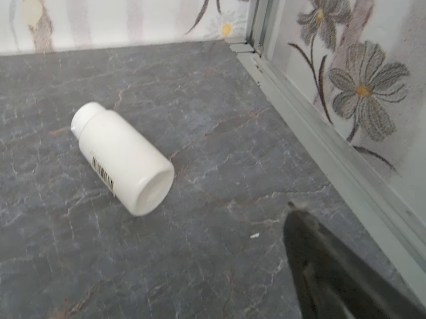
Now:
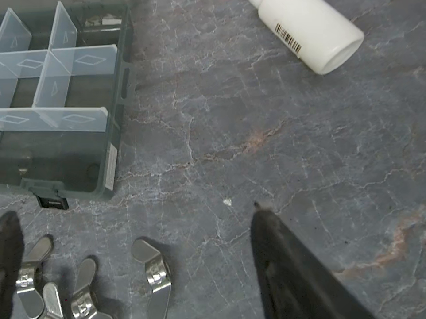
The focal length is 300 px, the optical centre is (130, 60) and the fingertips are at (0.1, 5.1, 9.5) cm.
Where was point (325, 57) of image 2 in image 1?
[134, 191]
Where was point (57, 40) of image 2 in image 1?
out of view
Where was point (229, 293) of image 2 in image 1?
out of view
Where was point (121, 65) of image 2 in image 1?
out of view
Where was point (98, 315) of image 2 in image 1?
out of view
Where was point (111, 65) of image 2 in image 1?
out of view
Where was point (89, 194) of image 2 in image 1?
out of view
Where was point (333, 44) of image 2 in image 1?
[140, 175]
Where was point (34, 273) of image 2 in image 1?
out of view
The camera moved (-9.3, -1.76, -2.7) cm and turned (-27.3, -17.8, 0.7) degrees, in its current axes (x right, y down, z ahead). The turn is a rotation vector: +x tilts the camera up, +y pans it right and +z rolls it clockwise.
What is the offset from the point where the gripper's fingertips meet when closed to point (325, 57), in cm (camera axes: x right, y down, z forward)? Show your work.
Same point in image 1: (134, 191)
Lens distortion: small
Without the rotation = (134, 191) rotated by (27.3, 17.8, -0.7) degrees = (229, 41)
Shift in x = 229 - 325 = -96 px
Pixels from centre = 229 - 130 = 99 px
Depth = (focal length * move right - pixels from centre * move ahead) / shift = (300 * (-9.3) - 99 * (-2.7)) / (-96) = (-2790 - (-267.3)) / (-96) = -2522.7 / (-96) = 26.3 cm
Right of the camera = (x - centre x) * depth / focal length = (325 - 130) * 26.3 / 300 = 17.1 cm
Down from the camera = (y - centre y) * depth / focal length = (57 - 60) * 26.3 / 300 = -0.3 cm
Offset = (right, down, depth) - fingertips = (17.1, -0.3, 26.3) - (0.1, 5.1, 9.5) = (17.0, -5.4, 16.8) cm
Between the fingers? no
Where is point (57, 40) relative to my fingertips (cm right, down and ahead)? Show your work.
Same point in image 1: out of view, so can't triangulate
Depth by eye ≈ 33.6 cm
Right of the camera ≈ -8.3 cm
Down from the camera ≈ -2.1 cm
Offset = (right, down, depth) - fingertips = (-8.3, -2.1, 33.6) - (0.1, 5.1, 9.5) = (-8.4, -7.2, 24.1) cm
Between the fingers? no
